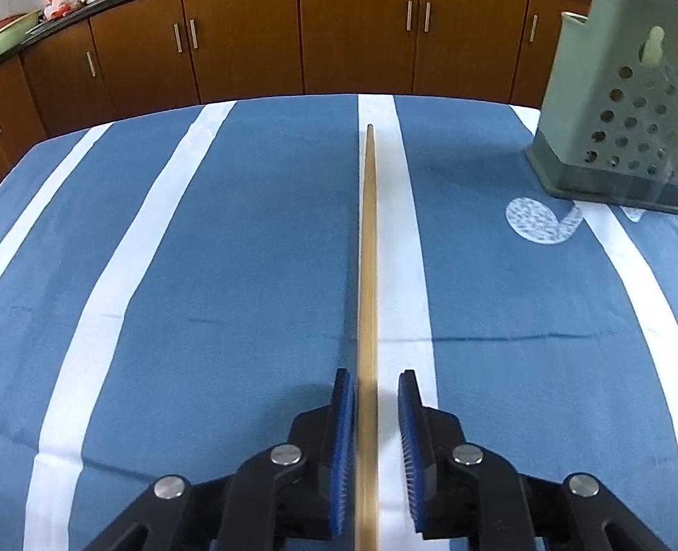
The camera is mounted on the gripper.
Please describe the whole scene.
A table is covered with a blue cloth bearing white stripes, and a slender wooden stick lies on it between the two dark jaws of a gripper. A green container with round holes stands at the upper right. Brown wooden cabinets with metal handles line the background.
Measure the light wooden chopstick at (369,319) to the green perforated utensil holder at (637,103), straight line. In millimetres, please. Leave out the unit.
178
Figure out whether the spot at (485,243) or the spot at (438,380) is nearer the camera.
spot at (438,380)
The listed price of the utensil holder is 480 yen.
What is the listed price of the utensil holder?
480 yen.
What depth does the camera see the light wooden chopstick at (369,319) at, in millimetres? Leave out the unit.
137
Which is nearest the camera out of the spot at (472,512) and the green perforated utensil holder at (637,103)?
spot at (472,512)
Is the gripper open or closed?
The gripper is open.
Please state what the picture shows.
The picture shows a wooden chopstick lying on a blue and white striped cloth, with the two jaws of a gripper in the foreground and a green perforated holder to the right.
